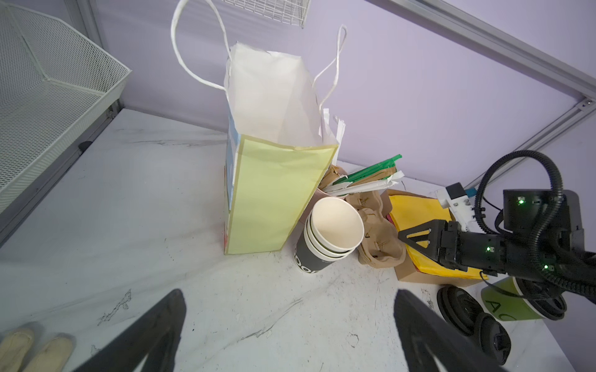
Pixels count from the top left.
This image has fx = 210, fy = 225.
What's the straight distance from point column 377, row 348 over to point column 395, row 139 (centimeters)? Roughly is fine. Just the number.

51

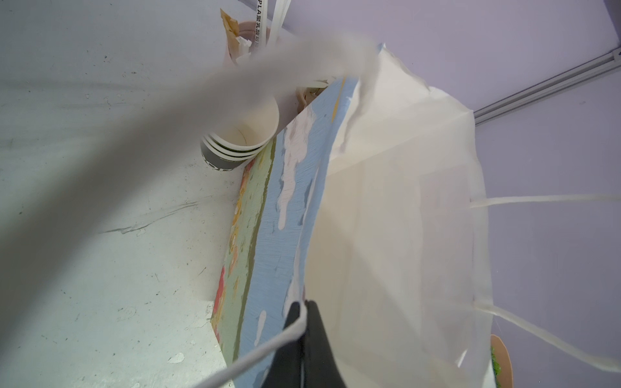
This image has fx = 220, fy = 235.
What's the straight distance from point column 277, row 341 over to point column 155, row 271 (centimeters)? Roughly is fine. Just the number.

30

